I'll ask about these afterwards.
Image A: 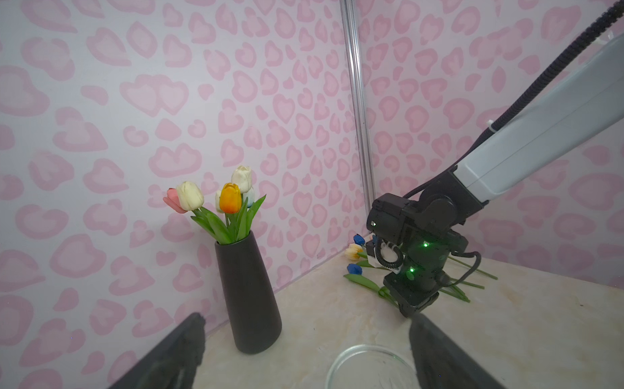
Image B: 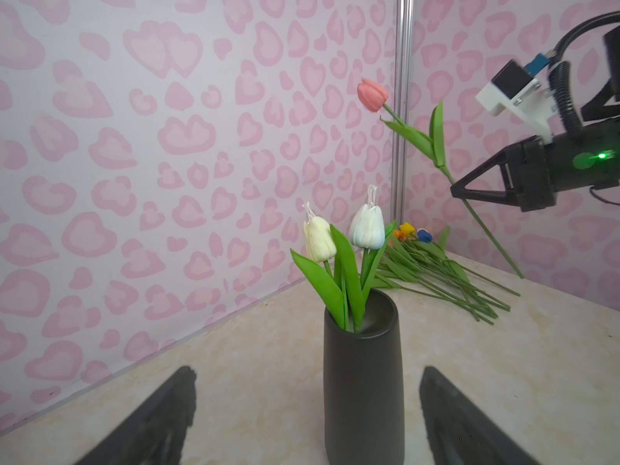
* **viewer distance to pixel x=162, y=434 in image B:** 7.4 centimetres.
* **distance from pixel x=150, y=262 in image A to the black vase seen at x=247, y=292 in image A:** 22.5 centimetres.
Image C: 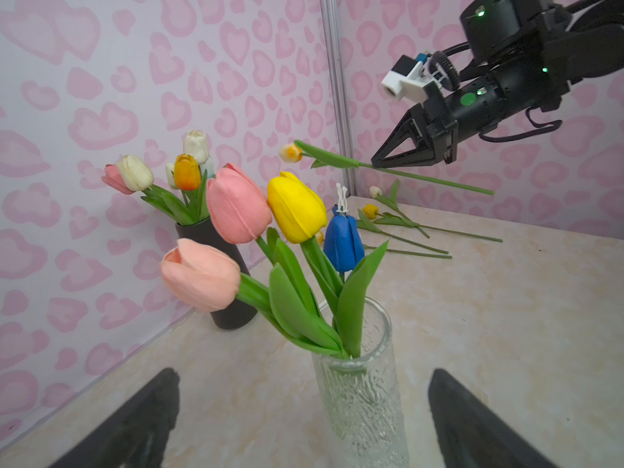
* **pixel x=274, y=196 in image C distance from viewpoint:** 16.3 centimetres.
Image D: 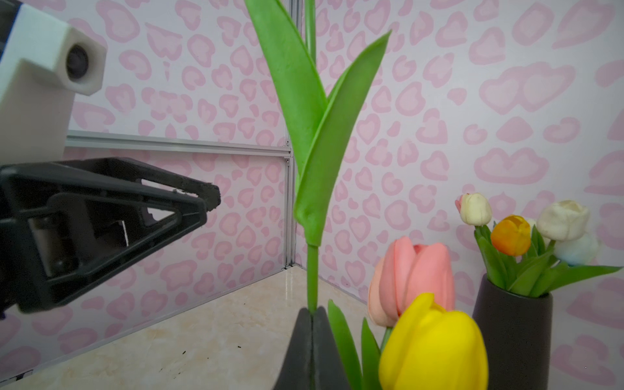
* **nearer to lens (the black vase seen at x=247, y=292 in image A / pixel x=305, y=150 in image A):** The black vase seen at x=247, y=292 in image A.
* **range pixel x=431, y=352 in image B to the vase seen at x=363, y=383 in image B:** 27.8 centimetres.
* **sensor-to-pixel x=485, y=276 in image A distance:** 52.5 centimetres.
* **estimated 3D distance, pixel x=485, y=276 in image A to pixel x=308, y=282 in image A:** 41.8 centimetres.
